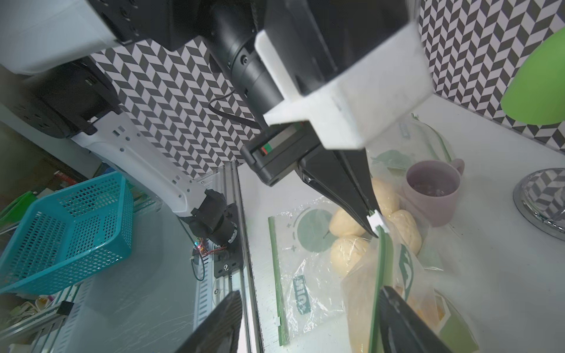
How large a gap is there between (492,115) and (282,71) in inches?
27.61

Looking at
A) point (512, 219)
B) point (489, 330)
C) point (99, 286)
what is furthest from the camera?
point (99, 286)

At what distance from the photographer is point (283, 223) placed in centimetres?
49.7

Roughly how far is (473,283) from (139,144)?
586 mm

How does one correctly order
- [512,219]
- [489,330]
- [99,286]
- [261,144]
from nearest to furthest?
1. [261,144]
2. [489,330]
3. [512,219]
4. [99,286]

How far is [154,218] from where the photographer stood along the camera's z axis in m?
0.64

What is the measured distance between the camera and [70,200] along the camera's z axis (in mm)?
693

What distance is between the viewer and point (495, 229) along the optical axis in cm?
35.9

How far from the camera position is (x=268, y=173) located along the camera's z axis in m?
0.12

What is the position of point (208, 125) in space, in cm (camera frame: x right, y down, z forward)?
(-26.5, -16.9, 61.9)

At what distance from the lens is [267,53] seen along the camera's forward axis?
0.228 feet

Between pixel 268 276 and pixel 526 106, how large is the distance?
0.50 meters

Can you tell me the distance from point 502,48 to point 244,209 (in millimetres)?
714

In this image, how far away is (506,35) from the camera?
0.43m

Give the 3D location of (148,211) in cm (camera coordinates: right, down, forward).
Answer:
(-49.1, 9.0, 66.7)

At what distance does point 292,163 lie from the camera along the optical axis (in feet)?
0.40

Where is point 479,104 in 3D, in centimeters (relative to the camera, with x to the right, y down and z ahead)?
(50.4, -20.0, 53.6)

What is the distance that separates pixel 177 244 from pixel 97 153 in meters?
0.32

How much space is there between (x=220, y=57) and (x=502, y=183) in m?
0.56

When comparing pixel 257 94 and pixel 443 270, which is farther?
pixel 443 270

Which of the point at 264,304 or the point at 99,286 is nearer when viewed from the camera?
the point at 264,304

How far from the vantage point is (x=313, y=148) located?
126 mm
